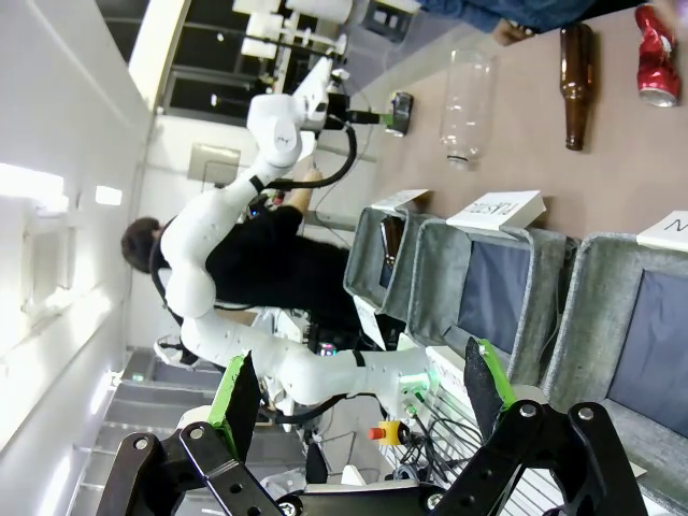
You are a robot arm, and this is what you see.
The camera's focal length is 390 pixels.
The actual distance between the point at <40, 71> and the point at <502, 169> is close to 2.69 meters.
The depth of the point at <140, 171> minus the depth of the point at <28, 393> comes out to 3.13 meters.
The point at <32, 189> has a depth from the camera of 2.02 meters.
